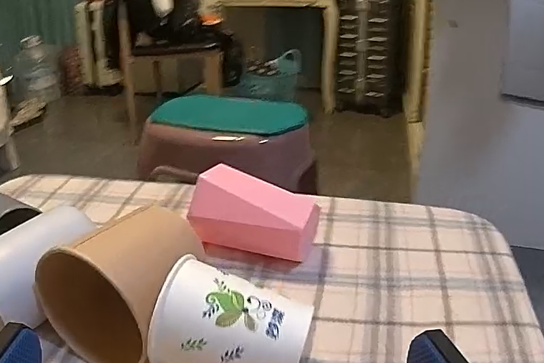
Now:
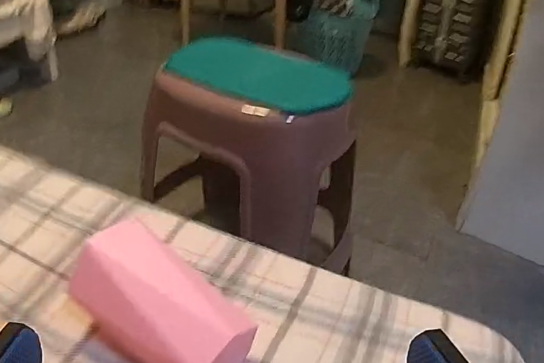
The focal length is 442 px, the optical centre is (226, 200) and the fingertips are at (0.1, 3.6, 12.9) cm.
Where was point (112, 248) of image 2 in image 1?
[217, 181]
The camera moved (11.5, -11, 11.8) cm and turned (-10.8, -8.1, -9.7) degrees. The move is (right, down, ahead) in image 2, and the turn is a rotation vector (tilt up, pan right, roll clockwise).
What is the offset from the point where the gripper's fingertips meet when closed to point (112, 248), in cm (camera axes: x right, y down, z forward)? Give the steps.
Same point in image 1: (217, 181)
Lens distortion: small
With the camera's turn undone = (217, 181) rotated by (10.8, 8.1, 9.7) degrees = (291, 100)
Disparity in x = 291 - 112 = 179 px
Pixels from centre = 291 - 226 = 65 px
Depth = (focal length * move right - pixels from centre * move ahead) / disparity = (442 * 11.5 - 65 * 11.8) / 179 = (5083 - 767) / 179 = 4316 / 179 = 24.1 cm
Right of the camera: about -6.4 cm
Down from the camera: about 2.7 cm
Offset = (right, down, depth) - fingertips = (-6.4, 2.7, 24.1) - (0.1, 3.6, 12.9) = (-6.5, -0.9, 11.2) cm
Is that point where the fingertips would close? no
